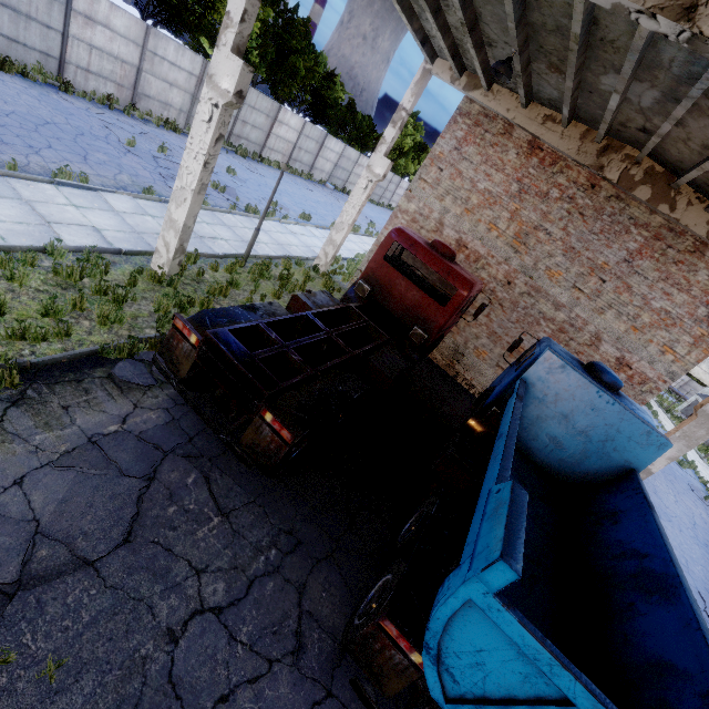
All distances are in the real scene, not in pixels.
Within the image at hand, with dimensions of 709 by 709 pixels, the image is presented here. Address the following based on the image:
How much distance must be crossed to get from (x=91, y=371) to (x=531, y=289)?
1212 centimetres

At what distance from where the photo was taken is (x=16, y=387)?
485 centimetres

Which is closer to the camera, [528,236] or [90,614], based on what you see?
[90,614]

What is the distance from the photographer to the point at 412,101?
1162cm

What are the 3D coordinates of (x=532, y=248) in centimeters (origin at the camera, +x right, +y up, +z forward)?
(582, 346, 1160)

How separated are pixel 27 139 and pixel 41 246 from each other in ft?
19.9

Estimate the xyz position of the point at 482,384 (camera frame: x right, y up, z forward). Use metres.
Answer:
(4.80, -1.14, 13.29)

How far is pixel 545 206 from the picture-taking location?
36.7ft

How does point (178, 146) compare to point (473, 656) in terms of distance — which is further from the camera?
point (178, 146)

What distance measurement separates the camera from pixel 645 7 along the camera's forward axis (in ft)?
12.8

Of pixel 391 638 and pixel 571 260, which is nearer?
pixel 391 638

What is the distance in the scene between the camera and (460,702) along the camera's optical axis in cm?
304

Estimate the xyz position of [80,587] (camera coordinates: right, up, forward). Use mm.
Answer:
(-2855, -2428, 3691)

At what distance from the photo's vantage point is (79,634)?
11.3ft

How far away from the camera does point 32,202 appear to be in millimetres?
8164

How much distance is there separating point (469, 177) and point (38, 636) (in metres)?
14.0

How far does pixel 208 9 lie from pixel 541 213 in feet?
69.3

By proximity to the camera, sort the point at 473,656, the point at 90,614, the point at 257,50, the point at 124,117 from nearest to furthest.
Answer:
the point at 473,656, the point at 90,614, the point at 124,117, the point at 257,50

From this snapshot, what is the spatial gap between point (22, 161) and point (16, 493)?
9.66 metres

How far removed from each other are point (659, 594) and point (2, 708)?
6.98 meters

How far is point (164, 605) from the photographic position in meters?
4.00

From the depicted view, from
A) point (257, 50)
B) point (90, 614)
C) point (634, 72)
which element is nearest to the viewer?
point (90, 614)

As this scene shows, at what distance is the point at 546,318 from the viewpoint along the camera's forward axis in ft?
38.8
